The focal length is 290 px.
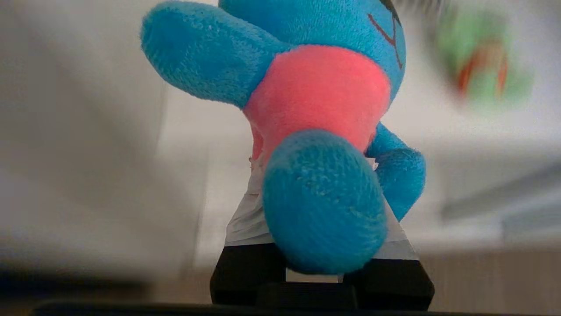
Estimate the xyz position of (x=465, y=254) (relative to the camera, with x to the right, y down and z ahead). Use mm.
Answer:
(602, 299, 923)

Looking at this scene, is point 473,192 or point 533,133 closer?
point 533,133

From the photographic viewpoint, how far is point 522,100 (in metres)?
0.505

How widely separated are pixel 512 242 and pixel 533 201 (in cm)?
44.4

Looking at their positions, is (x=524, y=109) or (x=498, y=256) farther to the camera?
(x=498, y=256)

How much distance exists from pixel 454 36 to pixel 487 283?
82.0 centimetres

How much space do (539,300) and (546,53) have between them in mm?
777

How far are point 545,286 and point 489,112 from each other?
2.664ft

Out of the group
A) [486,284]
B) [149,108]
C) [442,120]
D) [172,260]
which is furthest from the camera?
[486,284]

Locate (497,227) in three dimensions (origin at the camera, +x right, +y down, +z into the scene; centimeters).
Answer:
(68.3, 20.3, 89.0)

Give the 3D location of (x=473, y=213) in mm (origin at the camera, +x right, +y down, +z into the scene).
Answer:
(525, 137, 770)

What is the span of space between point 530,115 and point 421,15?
0.887 ft

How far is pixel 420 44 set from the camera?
0.534m

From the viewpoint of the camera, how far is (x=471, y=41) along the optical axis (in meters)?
0.446

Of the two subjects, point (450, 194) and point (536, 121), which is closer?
point (536, 121)

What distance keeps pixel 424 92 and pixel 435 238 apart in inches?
22.35

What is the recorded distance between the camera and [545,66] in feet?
1.818

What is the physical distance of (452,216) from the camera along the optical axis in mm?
867

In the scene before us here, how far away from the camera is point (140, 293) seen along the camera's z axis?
75.6 cm

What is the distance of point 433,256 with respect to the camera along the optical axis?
0.910 m

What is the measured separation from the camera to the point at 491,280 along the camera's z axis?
2.942ft

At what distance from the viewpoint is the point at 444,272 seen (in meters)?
0.891

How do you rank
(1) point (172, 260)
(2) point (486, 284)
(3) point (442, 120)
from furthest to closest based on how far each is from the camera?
(2) point (486, 284)
(1) point (172, 260)
(3) point (442, 120)
